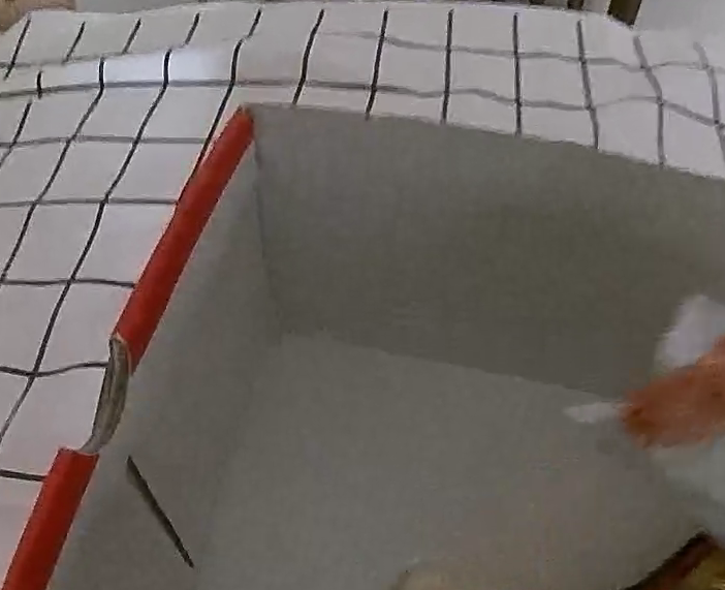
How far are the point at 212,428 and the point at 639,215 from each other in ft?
0.460

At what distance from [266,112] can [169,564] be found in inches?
5.09

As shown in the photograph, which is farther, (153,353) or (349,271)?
(349,271)

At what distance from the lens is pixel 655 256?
21.8 centimetres

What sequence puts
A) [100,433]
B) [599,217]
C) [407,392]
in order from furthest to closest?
[407,392] → [599,217] → [100,433]

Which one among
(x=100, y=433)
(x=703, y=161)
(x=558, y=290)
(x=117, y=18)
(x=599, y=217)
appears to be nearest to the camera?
(x=100, y=433)

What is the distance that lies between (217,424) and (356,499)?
0.053m

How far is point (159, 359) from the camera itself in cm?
18.0

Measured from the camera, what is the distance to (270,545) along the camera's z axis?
238 mm

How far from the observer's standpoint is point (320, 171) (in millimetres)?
227

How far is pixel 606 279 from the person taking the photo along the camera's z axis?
0.228 m

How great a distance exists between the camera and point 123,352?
16.5 centimetres

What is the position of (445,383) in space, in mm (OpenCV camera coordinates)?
(29, 32, 273)

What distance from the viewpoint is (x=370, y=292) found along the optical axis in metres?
0.260

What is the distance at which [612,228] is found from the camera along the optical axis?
21.5 cm

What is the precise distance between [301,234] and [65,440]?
0.114 m

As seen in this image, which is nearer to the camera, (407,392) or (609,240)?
(609,240)

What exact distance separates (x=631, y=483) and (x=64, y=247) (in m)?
0.252

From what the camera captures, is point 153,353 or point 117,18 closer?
point 153,353

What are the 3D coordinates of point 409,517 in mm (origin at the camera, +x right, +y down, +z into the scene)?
(14, 71, 242)

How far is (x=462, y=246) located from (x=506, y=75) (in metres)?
0.195

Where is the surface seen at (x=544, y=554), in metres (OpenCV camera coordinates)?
(0.058, 0.083, 0.233)

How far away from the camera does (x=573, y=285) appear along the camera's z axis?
9.25 inches
